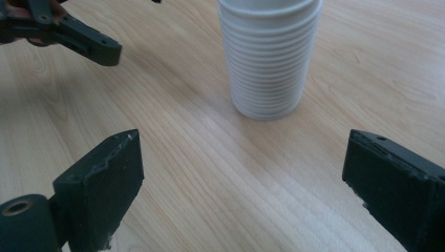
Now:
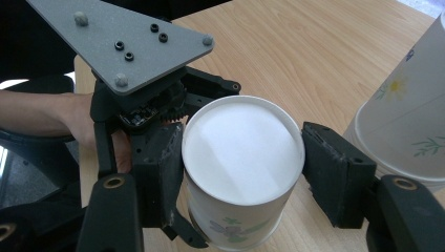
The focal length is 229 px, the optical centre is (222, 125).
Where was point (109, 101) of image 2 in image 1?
out of view
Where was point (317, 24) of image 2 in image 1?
out of view
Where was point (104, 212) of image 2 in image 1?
on the gripper
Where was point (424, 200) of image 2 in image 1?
on the gripper
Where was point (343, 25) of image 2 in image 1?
out of view
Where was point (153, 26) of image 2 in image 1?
moved
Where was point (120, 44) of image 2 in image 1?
out of view
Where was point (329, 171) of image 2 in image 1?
on the gripper
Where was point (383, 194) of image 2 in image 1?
on the gripper
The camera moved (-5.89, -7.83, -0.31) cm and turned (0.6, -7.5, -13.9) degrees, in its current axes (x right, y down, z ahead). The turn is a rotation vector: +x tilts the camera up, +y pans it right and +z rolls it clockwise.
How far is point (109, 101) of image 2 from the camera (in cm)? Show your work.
Same point in image 1: out of view, so can't triangulate
Depth by eye ~ 15.7 cm
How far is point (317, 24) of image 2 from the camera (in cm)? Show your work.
Same point in image 1: out of view, so can't triangulate
Depth by eye ~ 41.0 cm
